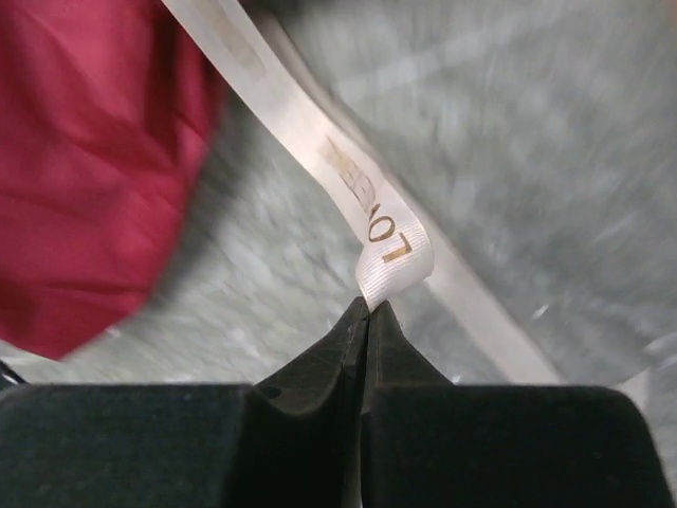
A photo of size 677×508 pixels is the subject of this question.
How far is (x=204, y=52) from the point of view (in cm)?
20.8

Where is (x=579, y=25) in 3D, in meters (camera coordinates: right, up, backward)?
(0.121, 0.115, -0.218)

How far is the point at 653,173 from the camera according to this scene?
232 millimetres

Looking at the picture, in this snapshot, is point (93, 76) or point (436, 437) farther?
point (93, 76)

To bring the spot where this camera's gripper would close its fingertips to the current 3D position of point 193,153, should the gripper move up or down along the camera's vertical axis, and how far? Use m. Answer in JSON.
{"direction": "up", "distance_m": 0.065}

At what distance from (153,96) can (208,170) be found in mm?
64

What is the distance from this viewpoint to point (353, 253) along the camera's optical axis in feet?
0.874

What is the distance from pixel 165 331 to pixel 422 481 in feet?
0.958

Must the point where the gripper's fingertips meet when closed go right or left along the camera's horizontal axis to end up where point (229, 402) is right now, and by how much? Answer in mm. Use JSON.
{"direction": "left", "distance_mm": 18}

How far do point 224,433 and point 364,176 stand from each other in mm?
215

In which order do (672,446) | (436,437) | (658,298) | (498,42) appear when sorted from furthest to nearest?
(672,446) → (658,298) → (498,42) → (436,437)

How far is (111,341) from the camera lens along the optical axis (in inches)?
11.95

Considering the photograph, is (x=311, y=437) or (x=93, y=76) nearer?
(x=311, y=437)

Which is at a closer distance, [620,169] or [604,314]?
[620,169]

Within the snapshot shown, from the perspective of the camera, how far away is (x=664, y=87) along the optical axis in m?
0.219

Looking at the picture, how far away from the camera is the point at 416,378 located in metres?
0.082

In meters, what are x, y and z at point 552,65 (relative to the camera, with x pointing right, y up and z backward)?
(0.110, 0.098, -0.225)

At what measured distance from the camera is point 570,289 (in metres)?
0.255

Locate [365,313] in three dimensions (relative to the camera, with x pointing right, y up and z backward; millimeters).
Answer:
(8, -17, -127)

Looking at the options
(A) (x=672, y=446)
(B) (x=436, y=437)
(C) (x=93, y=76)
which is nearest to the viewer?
(B) (x=436, y=437)

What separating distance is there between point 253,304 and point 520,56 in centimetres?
20.4

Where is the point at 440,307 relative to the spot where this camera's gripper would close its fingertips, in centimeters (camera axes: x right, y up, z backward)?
(5.0, -1.4, -12.0)

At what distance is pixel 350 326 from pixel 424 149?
0.514ft

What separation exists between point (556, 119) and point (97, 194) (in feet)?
0.764

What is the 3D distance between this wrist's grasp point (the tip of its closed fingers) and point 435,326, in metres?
0.135

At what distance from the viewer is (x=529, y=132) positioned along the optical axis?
0.772ft

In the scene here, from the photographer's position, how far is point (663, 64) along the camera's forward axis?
217 millimetres
